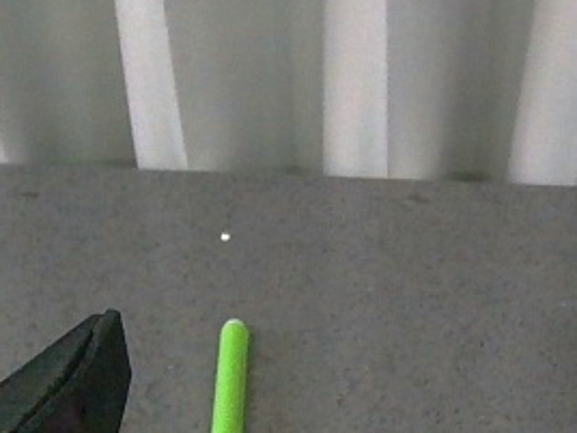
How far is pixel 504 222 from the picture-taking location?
0.609 m

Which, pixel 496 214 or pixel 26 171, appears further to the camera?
pixel 26 171

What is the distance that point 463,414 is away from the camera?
0.460 m

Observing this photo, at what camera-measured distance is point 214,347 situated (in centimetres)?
50.9

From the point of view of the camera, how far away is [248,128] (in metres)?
0.684

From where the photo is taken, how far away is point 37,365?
9.1cm

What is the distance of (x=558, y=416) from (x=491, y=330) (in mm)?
74

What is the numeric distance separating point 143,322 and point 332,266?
0.126 metres

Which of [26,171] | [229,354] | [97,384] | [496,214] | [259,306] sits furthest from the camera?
[26,171]

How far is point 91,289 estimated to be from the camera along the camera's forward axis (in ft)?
1.829

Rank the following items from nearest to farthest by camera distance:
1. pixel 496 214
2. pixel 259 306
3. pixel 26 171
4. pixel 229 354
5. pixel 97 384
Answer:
1. pixel 97 384
2. pixel 229 354
3. pixel 259 306
4. pixel 496 214
5. pixel 26 171

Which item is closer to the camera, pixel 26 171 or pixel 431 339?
pixel 431 339

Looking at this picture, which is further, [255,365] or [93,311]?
[93,311]

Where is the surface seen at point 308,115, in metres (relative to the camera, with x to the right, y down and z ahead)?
(0.017, -0.079, 0.673)

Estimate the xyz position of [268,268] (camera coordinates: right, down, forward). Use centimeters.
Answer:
(-1.2, 3.3, 57.2)

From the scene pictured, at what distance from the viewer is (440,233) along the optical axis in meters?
0.600

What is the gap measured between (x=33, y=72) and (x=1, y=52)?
33 millimetres

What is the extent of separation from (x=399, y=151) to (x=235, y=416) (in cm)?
26.7

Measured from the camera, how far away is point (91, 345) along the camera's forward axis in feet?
0.307

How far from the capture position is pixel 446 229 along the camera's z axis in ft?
1.986

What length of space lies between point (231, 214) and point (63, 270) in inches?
4.78

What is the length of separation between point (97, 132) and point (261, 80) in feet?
0.474

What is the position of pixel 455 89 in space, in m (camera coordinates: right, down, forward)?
(0.126, -0.096, 0.635)
